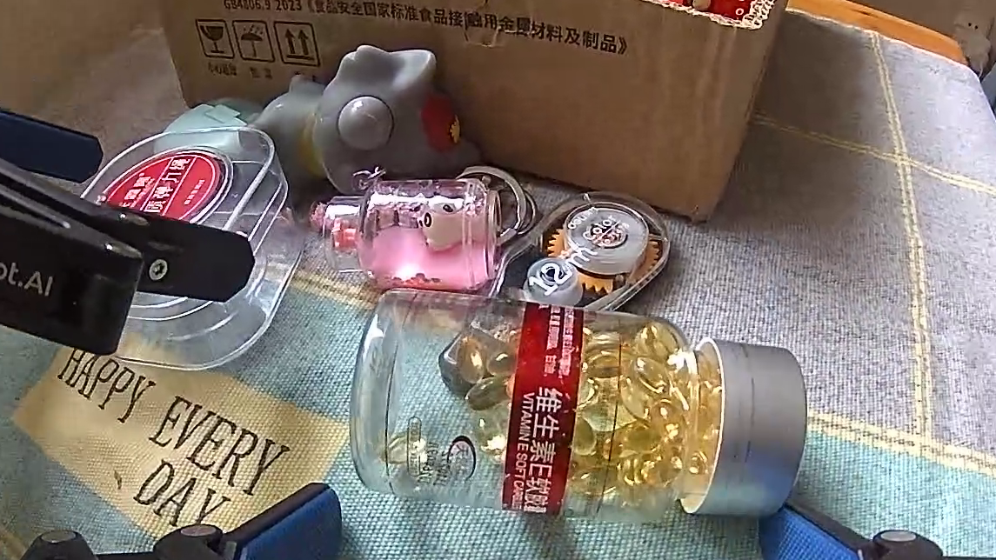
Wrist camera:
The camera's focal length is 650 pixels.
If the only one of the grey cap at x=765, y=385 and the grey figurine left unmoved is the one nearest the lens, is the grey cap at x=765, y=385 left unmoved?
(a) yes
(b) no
(a) yes
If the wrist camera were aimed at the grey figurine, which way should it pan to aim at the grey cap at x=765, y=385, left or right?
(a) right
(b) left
(a) right
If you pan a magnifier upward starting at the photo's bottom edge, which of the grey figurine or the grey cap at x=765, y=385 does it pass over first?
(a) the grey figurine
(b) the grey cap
(b) the grey cap
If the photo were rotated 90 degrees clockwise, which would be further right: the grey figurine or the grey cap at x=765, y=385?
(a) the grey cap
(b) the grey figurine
(b) the grey figurine
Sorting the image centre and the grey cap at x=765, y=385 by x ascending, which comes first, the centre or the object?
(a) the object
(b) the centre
(b) the centre
